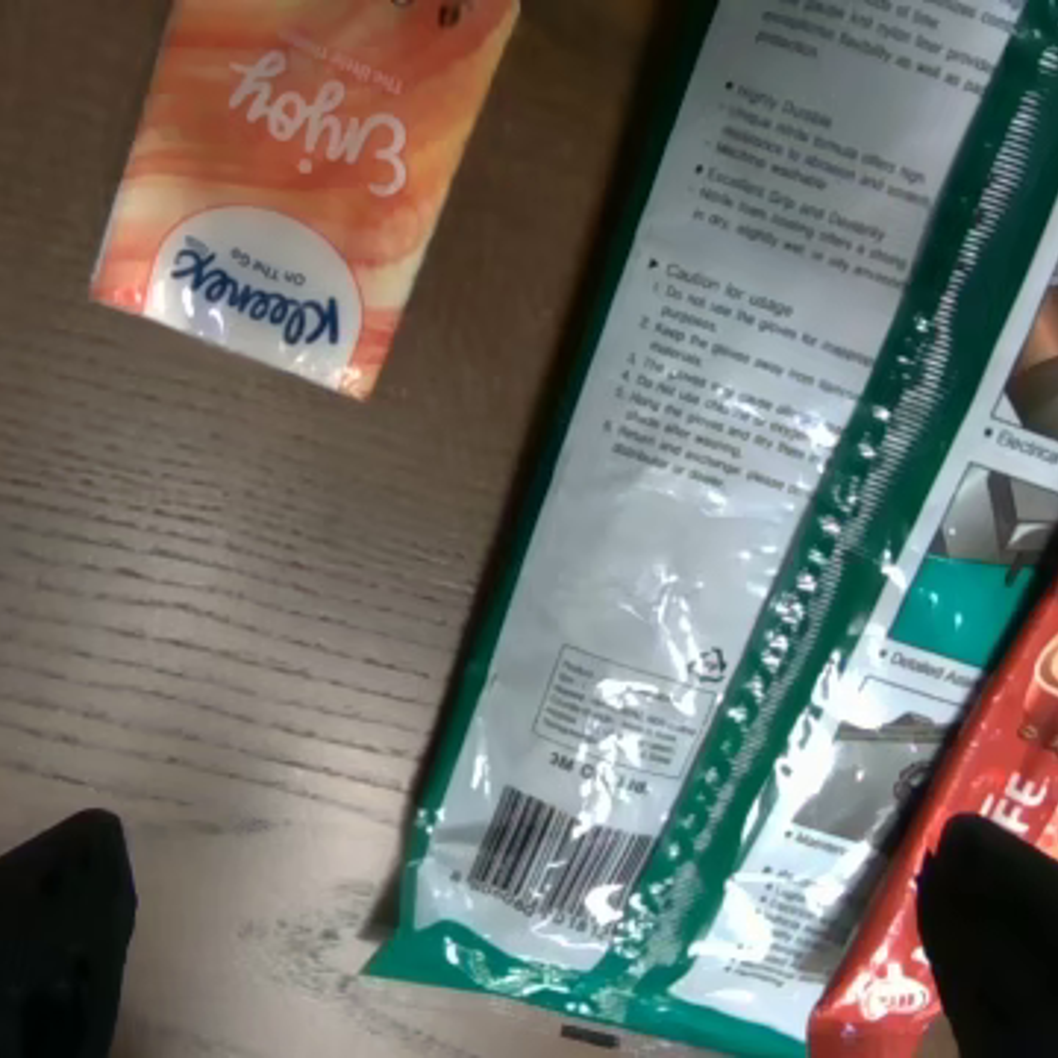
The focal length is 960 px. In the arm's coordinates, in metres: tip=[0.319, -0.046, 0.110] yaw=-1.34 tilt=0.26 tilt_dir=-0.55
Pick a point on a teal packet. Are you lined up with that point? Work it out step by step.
Teal packet: pixel (847, 409)
Going straight down, the gripper lands at: (411, 535)
Gap right in the image ≈ 0.081 m
Gap up in the image ≈ 0.031 m
Image right, in the arm's axes = (cos(yaw), sin(yaw)) = (cos(-1.34), sin(-1.34)) = (0.229, -0.973)
Image up, in the arm's axes = (-sin(yaw), cos(yaw)) = (0.973, 0.229)
Move = gap right * image right + gap up * image up = 0.081 * (0.229, -0.973) + 0.031 * (0.973, 0.229) = (0.049, -0.072) m
Target = tip + move = (0.319, -0.046) + (0.049, -0.072) = (0.368, -0.118) m
Length of the move = sqrt(0.049^2 + (-0.072)^2) = 0.087 m
Lined up (within 0.02 m)? 0.087 >= 0.02, so no
